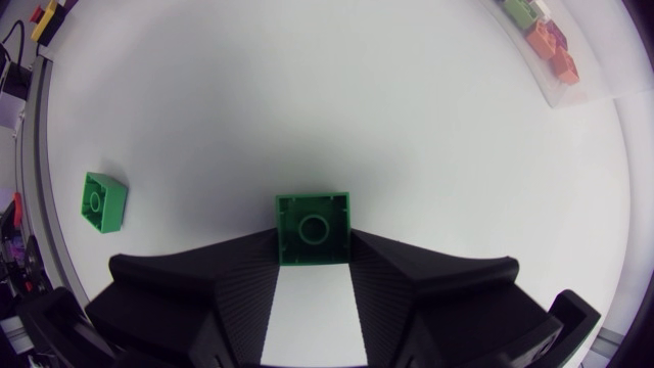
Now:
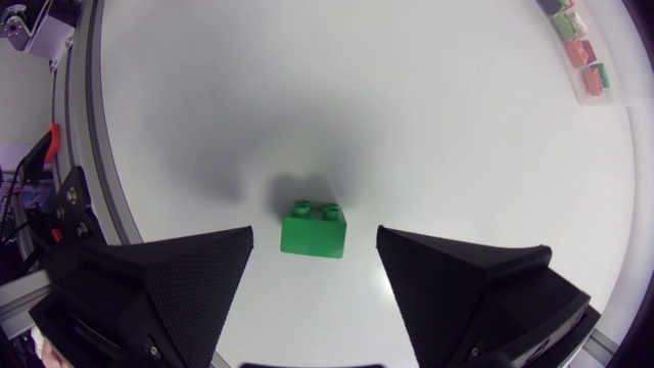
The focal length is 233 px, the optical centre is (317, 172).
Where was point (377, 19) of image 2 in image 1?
[235, 71]
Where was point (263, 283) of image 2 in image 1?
hidden
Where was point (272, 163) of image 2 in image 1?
[149, 244]
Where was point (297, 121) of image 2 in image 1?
[161, 204]
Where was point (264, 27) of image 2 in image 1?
[137, 104]
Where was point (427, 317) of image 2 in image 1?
on the gripper
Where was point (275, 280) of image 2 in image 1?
hidden
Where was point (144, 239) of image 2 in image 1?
[89, 297]
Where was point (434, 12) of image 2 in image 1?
[313, 39]
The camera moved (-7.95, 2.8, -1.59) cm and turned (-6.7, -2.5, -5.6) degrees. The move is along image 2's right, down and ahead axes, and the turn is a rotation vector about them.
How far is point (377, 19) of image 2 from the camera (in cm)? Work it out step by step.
Match in image 1: (235, 71)
Lens distortion: too large to triangulate
Depth by eye ≈ 13.5 cm
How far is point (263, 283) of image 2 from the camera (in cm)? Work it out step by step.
Match in image 1: hidden, so can't triangulate
Depth by eye ≈ 14.5 cm
